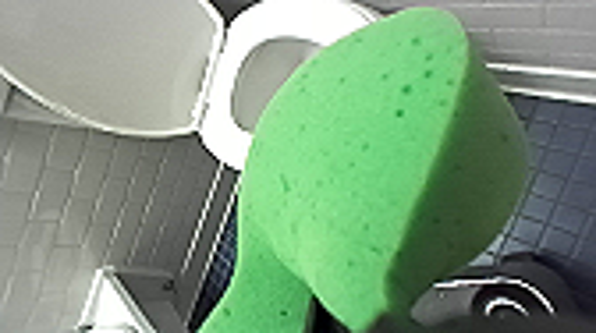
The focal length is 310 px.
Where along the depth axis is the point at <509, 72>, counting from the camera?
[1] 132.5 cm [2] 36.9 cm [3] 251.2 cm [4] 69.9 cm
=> 4
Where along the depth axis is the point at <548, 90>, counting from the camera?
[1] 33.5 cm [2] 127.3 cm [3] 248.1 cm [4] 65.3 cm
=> 4
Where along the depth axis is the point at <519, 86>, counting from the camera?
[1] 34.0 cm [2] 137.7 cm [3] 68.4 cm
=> 3
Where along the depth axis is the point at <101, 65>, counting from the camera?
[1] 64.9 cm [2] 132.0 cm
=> 1
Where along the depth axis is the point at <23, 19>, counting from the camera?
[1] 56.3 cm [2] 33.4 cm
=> 1
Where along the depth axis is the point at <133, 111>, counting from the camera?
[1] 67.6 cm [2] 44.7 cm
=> 1
